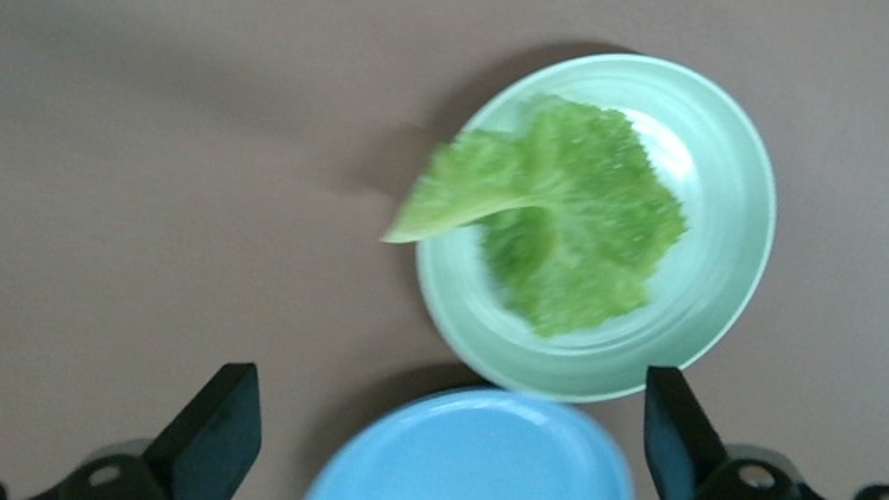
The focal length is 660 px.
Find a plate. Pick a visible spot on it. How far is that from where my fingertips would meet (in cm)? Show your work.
Where the fingertips would meet: at (451, 403), depth ~ 16.4 cm
Plate: at (490, 470), depth ~ 39.9 cm
Forward = object depth - fingertip depth = 39.9 - 16.4 = 23.5 cm
Right of the fingertips ~ 0.9 cm
Down from the fingertips ~ 13.0 cm
Straight-line distance = sqrt(forward**2 + right**2 + down**2) = sqrt(23.5**2 + 0.9**2 + 13.0**2) = 26.9 cm
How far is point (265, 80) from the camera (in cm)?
32.6
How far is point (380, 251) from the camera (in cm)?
36.0
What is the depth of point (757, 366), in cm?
42.7
